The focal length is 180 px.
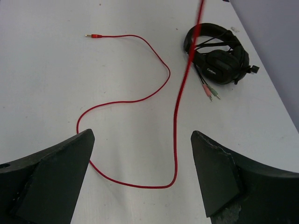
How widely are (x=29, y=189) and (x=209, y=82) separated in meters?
0.452

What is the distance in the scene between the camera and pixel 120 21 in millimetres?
465

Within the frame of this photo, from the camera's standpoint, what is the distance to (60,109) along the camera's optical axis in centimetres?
32.2

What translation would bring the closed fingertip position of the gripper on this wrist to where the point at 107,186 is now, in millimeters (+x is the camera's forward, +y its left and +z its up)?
(142, 62, -98)

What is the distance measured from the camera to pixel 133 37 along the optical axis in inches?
17.87

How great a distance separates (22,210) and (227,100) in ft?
1.517

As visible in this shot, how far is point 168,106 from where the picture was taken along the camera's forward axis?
1.295 ft

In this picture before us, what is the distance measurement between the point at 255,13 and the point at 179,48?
33.8cm

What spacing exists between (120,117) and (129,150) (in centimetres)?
6.6

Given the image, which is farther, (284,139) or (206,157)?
(284,139)

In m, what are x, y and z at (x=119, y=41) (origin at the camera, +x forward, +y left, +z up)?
(0.435, 0.072, 0.176)

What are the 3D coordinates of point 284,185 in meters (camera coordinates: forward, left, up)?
(0.048, -0.036, -0.019)

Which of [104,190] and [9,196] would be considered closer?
[9,196]

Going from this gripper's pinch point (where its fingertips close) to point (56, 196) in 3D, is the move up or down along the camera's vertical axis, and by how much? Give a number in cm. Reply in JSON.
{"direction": "down", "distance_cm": 2.5}

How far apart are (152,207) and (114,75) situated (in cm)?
26.4

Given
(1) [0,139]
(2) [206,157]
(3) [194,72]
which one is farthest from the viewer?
(3) [194,72]

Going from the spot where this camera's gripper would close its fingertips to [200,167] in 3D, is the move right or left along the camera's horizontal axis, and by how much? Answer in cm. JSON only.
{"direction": "right", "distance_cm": 4.2}

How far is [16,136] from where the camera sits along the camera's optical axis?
28.4 centimetres

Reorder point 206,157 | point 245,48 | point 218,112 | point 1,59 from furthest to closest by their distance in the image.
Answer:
point 245,48 → point 218,112 → point 1,59 → point 206,157

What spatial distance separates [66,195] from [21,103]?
274mm

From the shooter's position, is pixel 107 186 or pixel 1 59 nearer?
pixel 107 186

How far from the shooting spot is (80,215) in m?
0.264

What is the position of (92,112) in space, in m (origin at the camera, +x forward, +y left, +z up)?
(0.338, 0.105, 0.004)

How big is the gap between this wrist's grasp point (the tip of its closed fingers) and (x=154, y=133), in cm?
20.9

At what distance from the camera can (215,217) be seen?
0.098 meters

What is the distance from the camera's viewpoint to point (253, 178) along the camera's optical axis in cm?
6.3

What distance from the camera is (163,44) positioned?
0.476 meters
